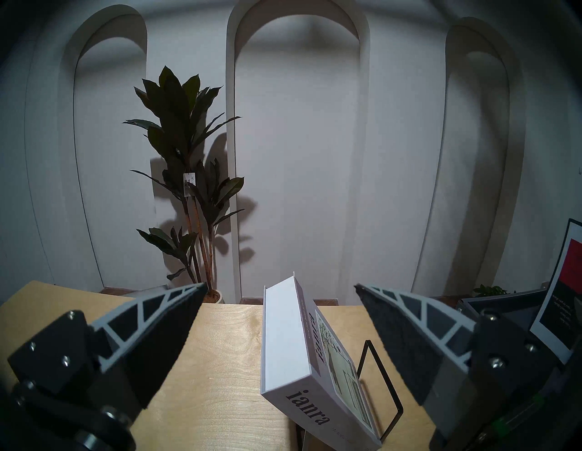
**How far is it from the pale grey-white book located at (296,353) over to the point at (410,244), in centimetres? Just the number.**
151.7

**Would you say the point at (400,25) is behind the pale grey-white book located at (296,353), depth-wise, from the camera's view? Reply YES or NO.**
YES.

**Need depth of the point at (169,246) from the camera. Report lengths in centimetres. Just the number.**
119.6

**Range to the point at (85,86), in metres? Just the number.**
1.274

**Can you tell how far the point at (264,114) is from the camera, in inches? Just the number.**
54.3

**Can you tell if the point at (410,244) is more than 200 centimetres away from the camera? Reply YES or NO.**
NO.

